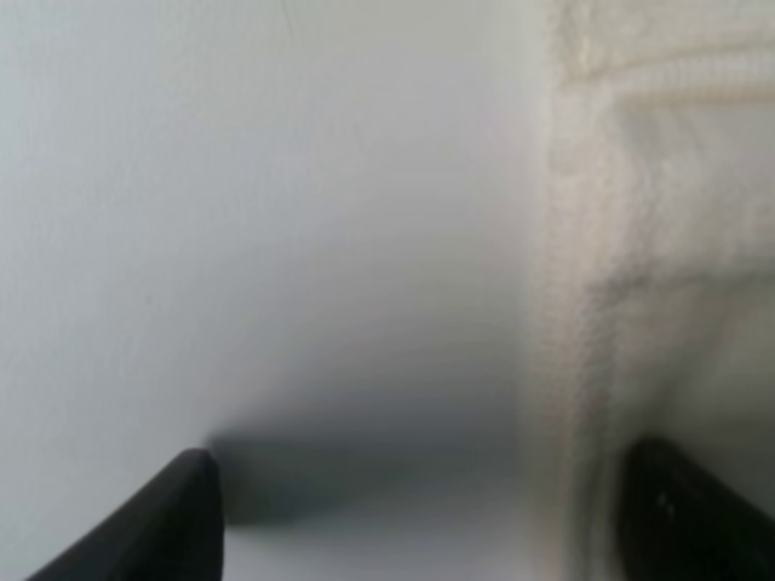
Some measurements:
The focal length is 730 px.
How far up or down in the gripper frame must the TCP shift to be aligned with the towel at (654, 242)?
In the wrist camera image, the vertical offset of the towel at (654, 242) from the gripper's pointing line is 0.042 m up.

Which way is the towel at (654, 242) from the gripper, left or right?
Compared with the jaws, the towel at (654, 242) is off to the right.

